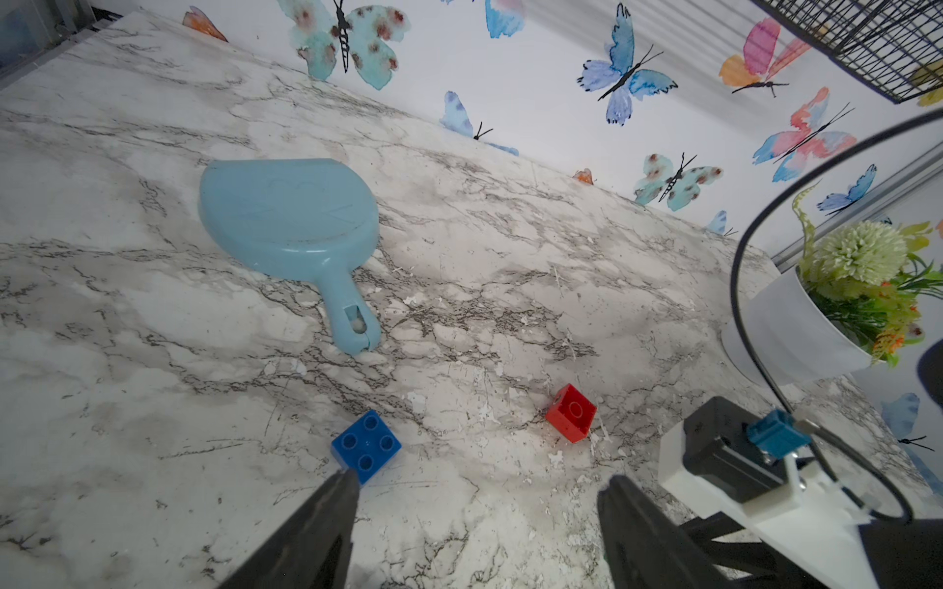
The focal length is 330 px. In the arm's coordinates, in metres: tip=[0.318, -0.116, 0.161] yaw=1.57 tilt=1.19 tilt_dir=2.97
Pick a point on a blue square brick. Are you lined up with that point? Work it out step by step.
Blue square brick: at (368, 444)
Going straight down, the gripper lands at: (381, 540)
Gap right in the image ≈ -0.020 m
Gap up in the image ≈ 0.044 m
Image right, in the arm's axes = (cos(yaw), sin(yaw)) = (cos(1.57), sin(1.57)) = (0.001, 1.000)
Image up, in the arm's axes = (-sin(yaw), cos(yaw)) = (-1.000, 0.001)
Move = gap right · image right + gap up · image up = -0.020 · (0.001, 1.000) + 0.044 · (-1.000, 0.001) = (-0.044, -0.020) m
Target = tip + move = (0.318, -0.116) + (-0.044, -0.020) = (0.274, -0.136) m
Distance to move = √((-0.044)² + (-0.020)²) = 0.048 m
Lined up (within 0.02 m)? 0.048 ≥ 0.02, so no
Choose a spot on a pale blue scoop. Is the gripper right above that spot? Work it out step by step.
Pale blue scoop: at (290, 215)
Going straight down, the gripper lands at: (381, 540)
Gap right in the image ≈ -0.115 m
Gap up in the image ≈ 0.202 m
Image right, in the arm's axes = (cos(yaw), sin(yaw)) = (cos(1.57), sin(1.57)) = (0.001, 1.000)
Image up, in the arm's axes = (-sin(yaw), cos(yaw)) = (-1.000, 0.001)
Move = gap right · image right + gap up · image up = -0.115 · (0.001, 1.000) + 0.202 · (-1.000, 0.001) = (-0.202, -0.115) m
Target = tip + move = (0.318, -0.116) + (-0.202, -0.115) = (0.116, -0.231) m
Distance to move = √((-0.202)² + (-0.115)²) = 0.232 m
Lined up (within 0.02 m)? 0.232 ≥ 0.02, so no
